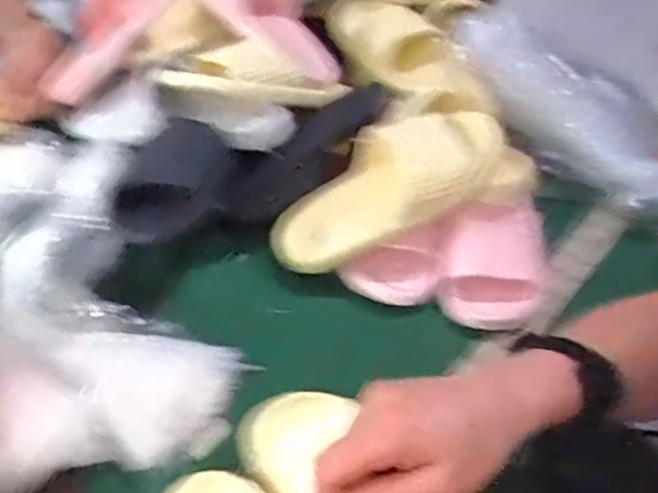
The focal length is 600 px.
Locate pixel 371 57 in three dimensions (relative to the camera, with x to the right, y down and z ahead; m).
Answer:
(0.059, -0.267, 0.849)

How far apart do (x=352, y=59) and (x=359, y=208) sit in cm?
34.6

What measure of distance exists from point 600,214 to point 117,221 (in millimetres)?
524

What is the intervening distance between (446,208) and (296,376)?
9.67 inches

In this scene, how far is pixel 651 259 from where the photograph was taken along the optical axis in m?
0.67

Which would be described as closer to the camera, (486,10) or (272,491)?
(272,491)

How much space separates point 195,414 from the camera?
20.15 inches

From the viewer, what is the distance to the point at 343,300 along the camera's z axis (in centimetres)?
61.0

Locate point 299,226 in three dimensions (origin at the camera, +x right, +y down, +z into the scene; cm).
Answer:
(-3.1, -2.1, 63.2)

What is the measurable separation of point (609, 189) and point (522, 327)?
213mm

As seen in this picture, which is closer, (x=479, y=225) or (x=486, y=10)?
(x=479, y=225)

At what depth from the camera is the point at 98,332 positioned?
53.0 cm

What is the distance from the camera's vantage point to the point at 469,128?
24.82 inches

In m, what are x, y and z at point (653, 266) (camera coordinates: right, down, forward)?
(0.362, 0.023, 0.669)

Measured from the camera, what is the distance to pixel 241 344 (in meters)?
0.65

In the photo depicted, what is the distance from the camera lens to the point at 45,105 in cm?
71.1

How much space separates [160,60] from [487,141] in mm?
395

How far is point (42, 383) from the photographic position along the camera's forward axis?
1.639ft

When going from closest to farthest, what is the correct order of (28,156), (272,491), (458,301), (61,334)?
1. (272,491)
2. (61,334)
3. (458,301)
4. (28,156)

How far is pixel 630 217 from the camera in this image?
672 mm

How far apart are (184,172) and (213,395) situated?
0.911ft

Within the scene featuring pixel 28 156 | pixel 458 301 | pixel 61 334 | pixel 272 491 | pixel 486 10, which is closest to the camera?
pixel 272 491

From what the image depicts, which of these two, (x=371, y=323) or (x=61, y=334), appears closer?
(x=61, y=334)
